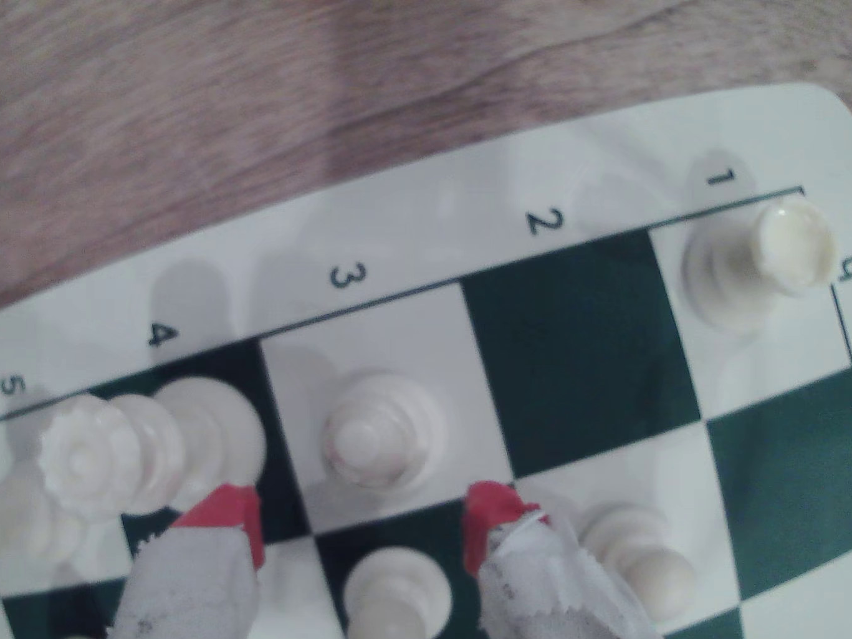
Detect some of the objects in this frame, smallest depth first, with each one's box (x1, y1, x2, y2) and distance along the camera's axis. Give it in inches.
- white chess piece: [39, 377, 266, 521]; 3.5 in
- white chess piece: [684, 195, 838, 333]; 4.7 in
- white chess piece: [581, 505, 696, 622]; 4.9 in
- white chess piece: [322, 373, 446, 489]; 4.9 in

